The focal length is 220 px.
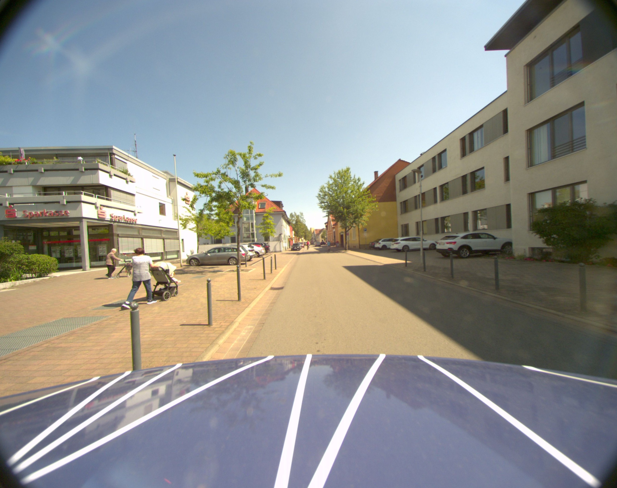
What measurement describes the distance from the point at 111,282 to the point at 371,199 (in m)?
25.2

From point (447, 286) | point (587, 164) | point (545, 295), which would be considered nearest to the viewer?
point (545, 295)

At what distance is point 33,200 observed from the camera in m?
13.6

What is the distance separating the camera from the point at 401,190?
31697 mm

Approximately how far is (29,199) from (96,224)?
345 centimetres

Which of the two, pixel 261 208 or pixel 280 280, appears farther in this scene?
pixel 261 208

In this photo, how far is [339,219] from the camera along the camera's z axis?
1204 inches

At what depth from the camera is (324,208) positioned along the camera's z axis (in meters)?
29.2

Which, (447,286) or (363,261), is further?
(363,261)

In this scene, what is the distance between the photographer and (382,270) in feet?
38.0

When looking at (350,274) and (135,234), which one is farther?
(135,234)

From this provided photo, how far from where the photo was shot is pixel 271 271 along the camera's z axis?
1284 centimetres

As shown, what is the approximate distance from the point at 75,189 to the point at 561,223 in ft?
93.7

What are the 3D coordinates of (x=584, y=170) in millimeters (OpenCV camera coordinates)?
(11289, -3110, 8914)

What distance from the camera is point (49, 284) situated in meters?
10.7

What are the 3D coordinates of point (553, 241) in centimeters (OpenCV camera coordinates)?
(1005, -21, 894)

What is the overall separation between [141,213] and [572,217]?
26.9m

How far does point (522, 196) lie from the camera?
11.5 meters

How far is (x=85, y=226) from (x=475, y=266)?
2310 cm

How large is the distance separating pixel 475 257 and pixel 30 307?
66.9 ft

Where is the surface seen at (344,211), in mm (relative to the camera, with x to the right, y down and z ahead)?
(4333, -4261, 26844)

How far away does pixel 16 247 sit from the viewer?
10.1m

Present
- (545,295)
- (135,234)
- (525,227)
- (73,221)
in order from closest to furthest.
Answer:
(545,295), (525,227), (73,221), (135,234)
